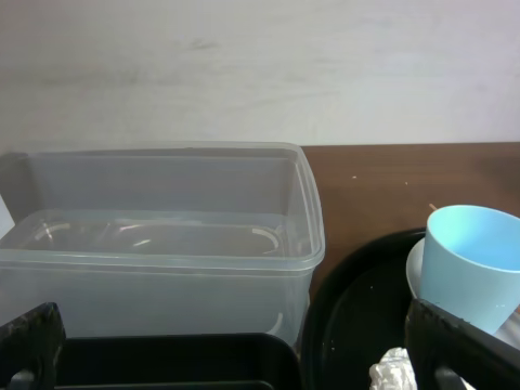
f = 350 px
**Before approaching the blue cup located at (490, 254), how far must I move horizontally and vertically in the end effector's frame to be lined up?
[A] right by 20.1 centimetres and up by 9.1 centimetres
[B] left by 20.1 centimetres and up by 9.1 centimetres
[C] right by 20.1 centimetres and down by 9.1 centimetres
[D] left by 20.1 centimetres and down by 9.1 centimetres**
C

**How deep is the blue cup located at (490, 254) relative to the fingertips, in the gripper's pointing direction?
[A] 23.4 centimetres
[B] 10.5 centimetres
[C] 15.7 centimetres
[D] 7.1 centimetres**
C

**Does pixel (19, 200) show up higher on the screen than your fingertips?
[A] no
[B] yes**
B

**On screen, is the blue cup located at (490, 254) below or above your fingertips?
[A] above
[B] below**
A

